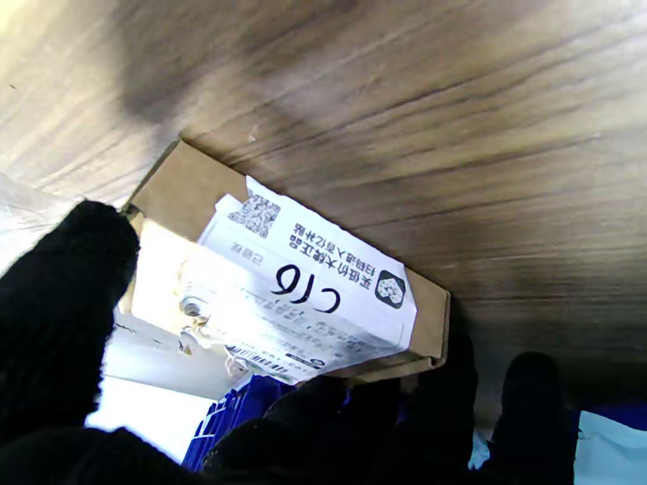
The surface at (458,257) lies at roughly 12 centimetres from the camera.
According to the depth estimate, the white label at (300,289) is 10 centimetres from the camera.
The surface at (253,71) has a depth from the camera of 9 centimetres.
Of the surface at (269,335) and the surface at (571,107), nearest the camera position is the surface at (571,107).
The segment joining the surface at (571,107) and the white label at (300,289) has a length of 8 centimetres.
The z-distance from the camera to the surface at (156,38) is 9 centimetres.
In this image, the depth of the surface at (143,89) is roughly 11 centimetres.
